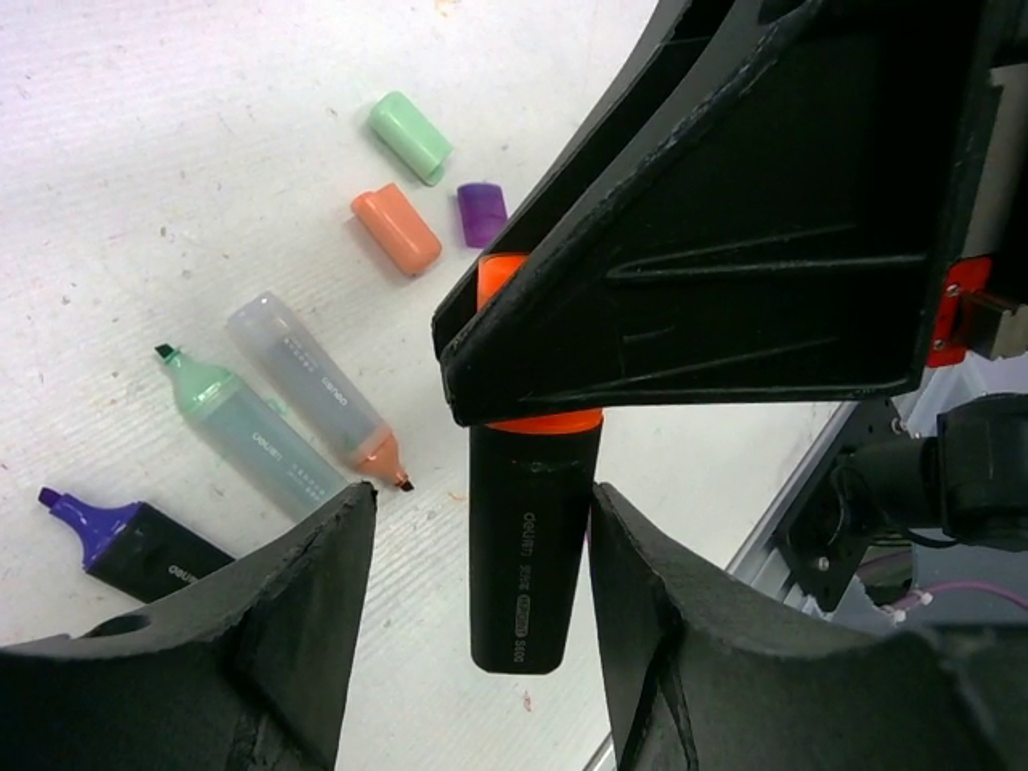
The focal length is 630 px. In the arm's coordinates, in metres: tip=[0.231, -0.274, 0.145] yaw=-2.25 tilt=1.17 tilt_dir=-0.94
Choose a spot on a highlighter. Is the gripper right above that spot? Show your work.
Highlighter: at (534, 465)
Spot straight below the gripper: (489, 493)
Error right in the picture ≈ -0.005 m (measured parallel to the ground, though from here the point appears right of the landing spot)
Error up in the picture ≈ 0.003 m
Picture right, in the arm's axes = (cos(yaw), sin(yaw)) = (cos(-2.25), sin(-2.25)) = (-0.628, -0.778)
Picture up, in the arm's axes = (-sin(yaw), cos(yaw)) = (0.778, -0.628)
Move = error right × picture right + error up × picture up = -0.005 × (-0.628, -0.778) + 0.003 × (0.778, -0.628) = (0.005, 0.002) m
New position = tip + move = (0.231, -0.274) + (0.005, 0.002) = (0.236, -0.272) m
Length of the move = √(0.005² + 0.002²) = 0.005 m
Lined up (within 0.02 m)? 0.005 < 0.02, so yes
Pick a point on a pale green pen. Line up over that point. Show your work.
Pale green pen: at (216, 400)
Spot straight below the gripper: (489, 493)
Error right in the picture ≈ -0.050 m
Error up in the picture ≈ 0.042 m
Picture right, in the arm's axes = (cos(yaw), sin(yaw)) = (cos(-2.25), sin(-2.25)) = (-0.628, -0.778)
Picture up, in the arm's axes = (-sin(yaw), cos(yaw)) = (0.778, -0.628)
Move = error right × picture right + error up × picture up = -0.050 × (-0.628, -0.778) + 0.042 × (0.778, -0.628) = (0.064, 0.013) m
New position = tip + move = (0.231, -0.274) + (0.064, 0.013) = (0.295, -0.261) m
Length of the move = √(0.064² + 0.013²) = 0.065 m
Lined up before the move (within 0.02 m)? 0.065 ≥ 0.02, so no
